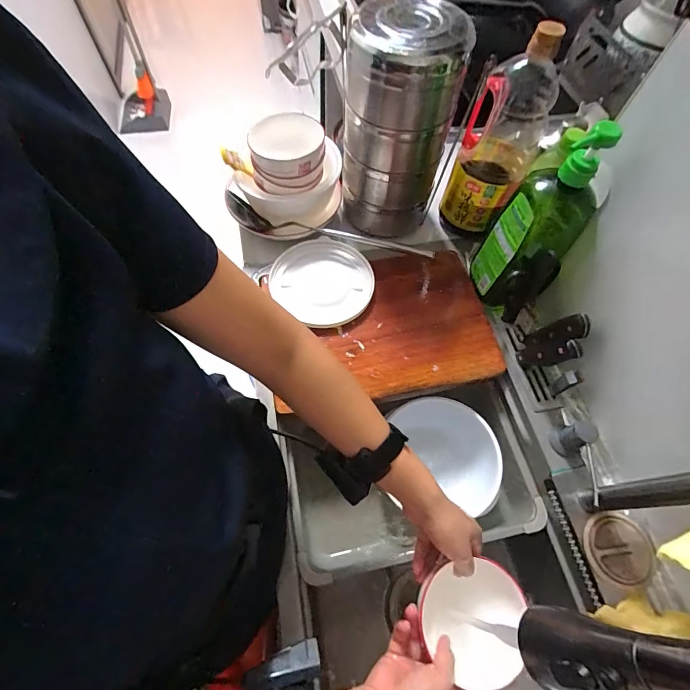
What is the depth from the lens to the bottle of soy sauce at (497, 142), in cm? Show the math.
Opposite edges: (545, 20), (466, 235)
Actual span across the view ≈ 34.0 cm
Span in pixels = √((545 − 466)² + (235 − 20)²) = 229 px
Focal length ≈ 380 px
Distance from the camera = focal length × actual span / span in pixels = 380 × 34.0 / 229 = 56.4 cm
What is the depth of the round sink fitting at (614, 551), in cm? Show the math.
Opposite edges: (619, 512), (619, 588)
Actual span across the view ≈ 9.1 cm
Span in pixels = 588 − 512 = 76 px
Distance from the camera = focal length × actual span / span in pixels = 380 × 9.1 / 76 = 45.5 cm
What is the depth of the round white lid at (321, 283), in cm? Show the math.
Opposite edges: (267, 282), (375, 282)
Actual span across the view ≈ 17.6 cm
Span in pixels = 375 − 267 = 108 px
Distance from the camera = focal length × actual span / span in pixels = 380 × 17.6 / 108 = 61.9 cm
